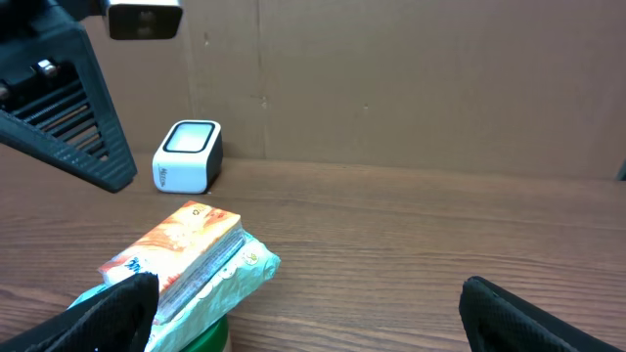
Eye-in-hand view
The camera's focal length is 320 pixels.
In the left-right direction, how far is the green lid from the fingers? Reply in plain English.

In the left-right direction, the green lid is displaced from the claw by 59 mm to the left.

In the wrist camera, up or down from the end effector centerline, how far is the green lid? Reply in plain English.

On the wrist cam picture, the green lid is away from where the fingers aim, vertically, by 102 mm down.

Is the gripper going to be short of the green lid even after moving 110 mm in the direction it points? Answer yes or no.

No.

